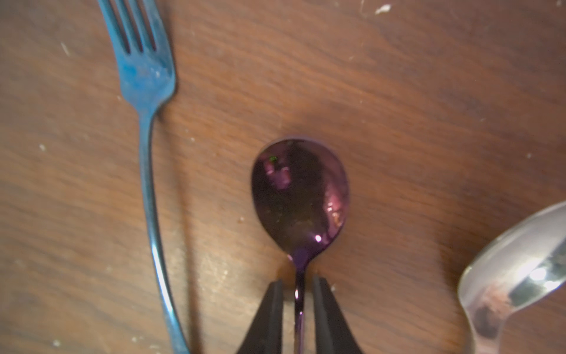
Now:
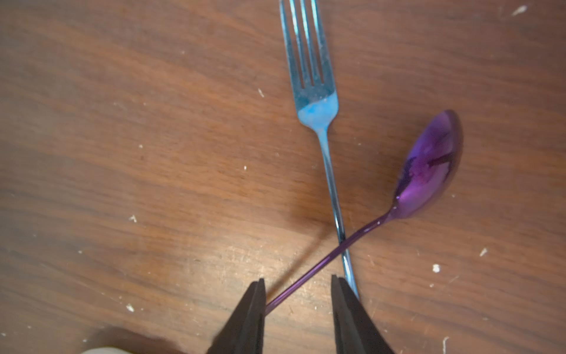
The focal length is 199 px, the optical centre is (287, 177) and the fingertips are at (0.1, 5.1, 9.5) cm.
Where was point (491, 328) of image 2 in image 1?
out of view
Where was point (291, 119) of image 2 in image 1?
[105, 92]
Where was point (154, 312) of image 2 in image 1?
out of view
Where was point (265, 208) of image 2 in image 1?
[69, 205]
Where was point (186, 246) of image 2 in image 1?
out of view
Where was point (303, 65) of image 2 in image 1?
[125, 20]
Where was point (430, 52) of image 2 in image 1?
[281, 38]
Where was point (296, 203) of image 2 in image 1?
[110, 204]
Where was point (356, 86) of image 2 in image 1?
[190, 64]
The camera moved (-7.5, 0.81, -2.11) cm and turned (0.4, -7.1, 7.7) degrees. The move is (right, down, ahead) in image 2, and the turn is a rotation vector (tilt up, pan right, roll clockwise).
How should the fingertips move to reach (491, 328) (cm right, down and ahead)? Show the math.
Same point in image 1: out of view, so can't triangulate
Estimated depth ≈ 11.9 cm
Right of the camera ≈ 12.2 cm
Down from the camera ≈ 8.5 cm
Offset = (right, down, depth) - fingertips = (12.2, 8.5, 11.9) - (0.1, 5.1, 9.5) = (12.1, 3.4, 2.4) cm
If I closed now, would that point be between the fingertips? no
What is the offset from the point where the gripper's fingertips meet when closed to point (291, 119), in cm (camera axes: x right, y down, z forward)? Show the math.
Same point in image 1: (105, 92)
Lens distortion: small
With the camera's turn undone = (105, 92) rotated by (-0.4, 7.1, -7.7) degrees = (138, 123)
Shift in x = 138 - 291 = -153 px
Pixels from centre = 138 - 287 = -149 px
Depth = (focal length * move right - pixels from centre * move ahead) / shift = (199 * (-7.5) - (-149) * (-2.11)) / (-153) = (-1492.5 - 314.39) / (-153) = -1806.89 / (-153) = 11.8 cm
Right of the camera ≈ 0.2 cm
Down from the camera ≈ -3.2 cm
Offset = (right, down, depth) - fingertips = (0.2, -3.2, 11.8) - (0.1, 5.1, 9.5) = (0.1, -8.3, 2.3) cm
If I closed now, would that point be between the fingertips? no
